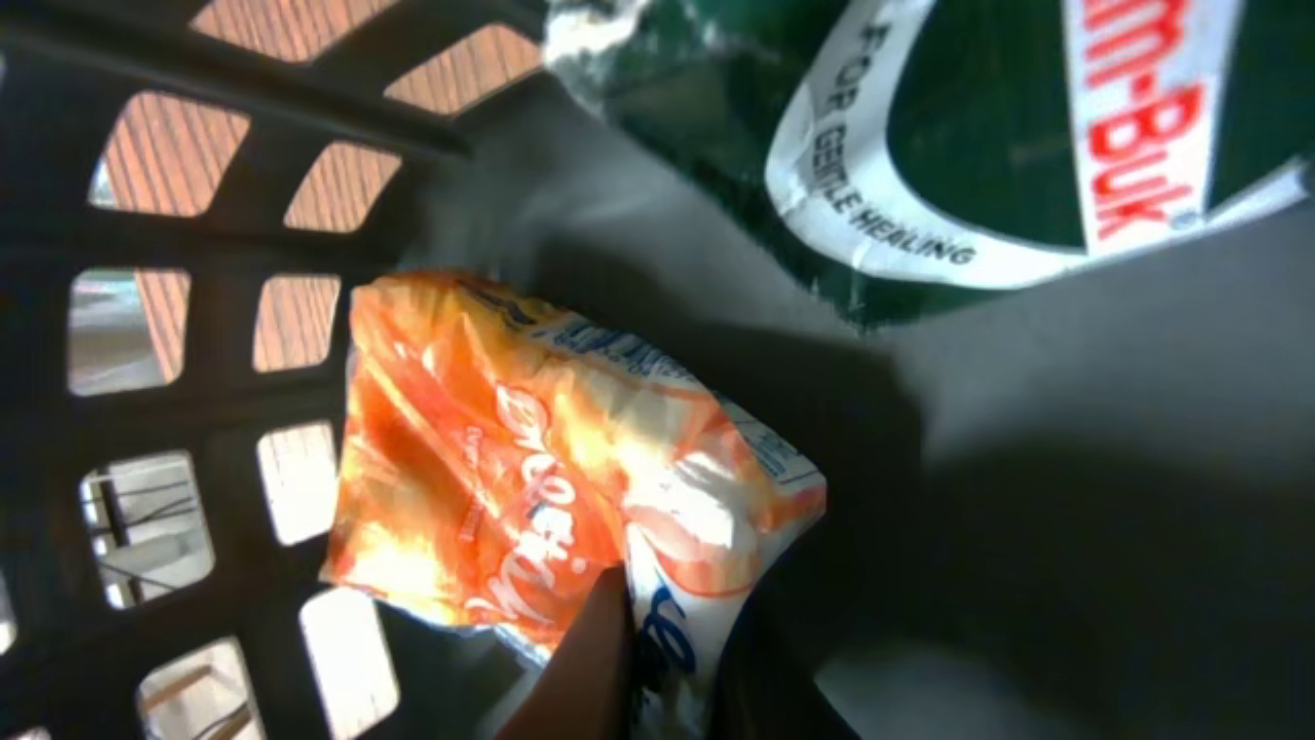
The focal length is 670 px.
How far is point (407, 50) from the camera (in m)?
0.08
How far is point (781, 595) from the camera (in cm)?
10.5
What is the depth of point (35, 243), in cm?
7.7
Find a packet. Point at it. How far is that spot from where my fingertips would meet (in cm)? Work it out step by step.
Where the fingertips would meet: pixel (656, 607), depth ≈ 9.5 cm
Packet: pixel (549, 461), depth ≈ 8.5 cm
Forward = object depth - fingertip depth = 8.5 - 9.5 = -1.0 cm
Right of the fingertips ≈ -1.3 cm
Down from the fingertips ≈ -2.2 cm
Distance = √(forward² + right² + down²) = √((-1.0)² + (-1.3)² + (-2.2)²) = 2.7 cm
